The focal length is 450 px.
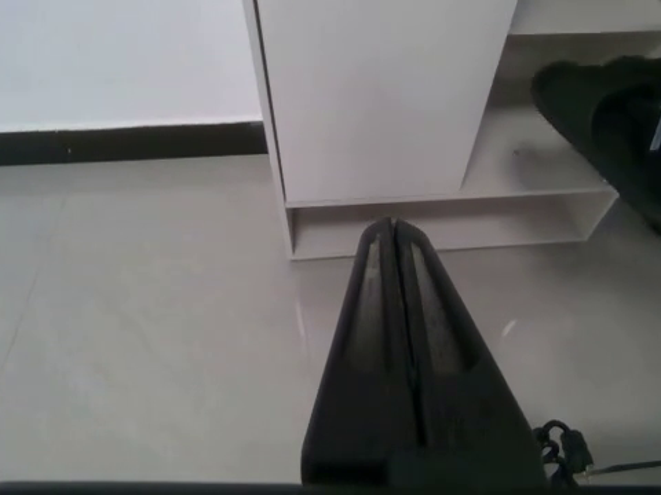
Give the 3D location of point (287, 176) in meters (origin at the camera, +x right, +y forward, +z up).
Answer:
(-0.050, 0.517, 0.080)

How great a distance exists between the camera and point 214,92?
687mm

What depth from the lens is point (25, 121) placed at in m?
0.704

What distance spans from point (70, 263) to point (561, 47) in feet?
2.550

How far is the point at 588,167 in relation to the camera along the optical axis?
584 mm

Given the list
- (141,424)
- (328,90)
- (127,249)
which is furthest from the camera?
(127,249)

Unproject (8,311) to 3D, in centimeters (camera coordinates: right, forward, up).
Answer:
(-43.1, 62.0, -8.6)

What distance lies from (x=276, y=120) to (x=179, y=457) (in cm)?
38.8

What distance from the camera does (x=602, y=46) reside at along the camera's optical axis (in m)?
0.569

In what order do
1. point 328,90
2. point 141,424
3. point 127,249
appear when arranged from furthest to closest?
point 127,249
point 141,424
point 328,90

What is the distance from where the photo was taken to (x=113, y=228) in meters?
0.690

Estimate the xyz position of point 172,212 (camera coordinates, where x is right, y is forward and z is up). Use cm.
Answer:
(-24.3, 70.7, 5.3)

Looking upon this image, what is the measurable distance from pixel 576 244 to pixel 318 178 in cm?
43.4

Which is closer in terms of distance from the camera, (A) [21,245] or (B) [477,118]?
(B) [477,118]

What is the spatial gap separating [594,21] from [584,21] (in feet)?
0.035

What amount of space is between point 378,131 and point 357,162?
1.86 inches

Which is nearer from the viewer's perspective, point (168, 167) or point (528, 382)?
point (528, 382)

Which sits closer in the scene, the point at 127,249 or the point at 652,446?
the point at 652,446

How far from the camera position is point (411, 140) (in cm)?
49.1

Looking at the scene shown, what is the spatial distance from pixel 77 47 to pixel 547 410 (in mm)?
779

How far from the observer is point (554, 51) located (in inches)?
25.56

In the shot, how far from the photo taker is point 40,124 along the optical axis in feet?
2.326

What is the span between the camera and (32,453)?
0.518m
